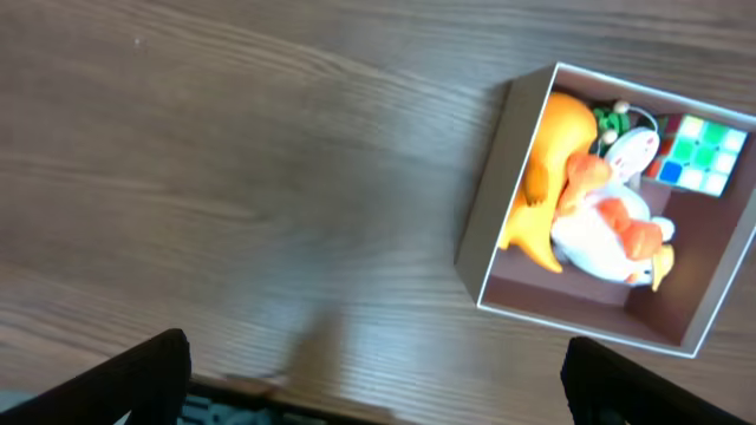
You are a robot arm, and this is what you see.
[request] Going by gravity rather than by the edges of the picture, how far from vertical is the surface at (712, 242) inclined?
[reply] 2°.
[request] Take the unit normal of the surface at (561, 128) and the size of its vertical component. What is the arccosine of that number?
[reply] 13°.
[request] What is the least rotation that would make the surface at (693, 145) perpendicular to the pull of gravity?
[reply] 1°.
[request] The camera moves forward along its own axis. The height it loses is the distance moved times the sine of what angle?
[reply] 79°.
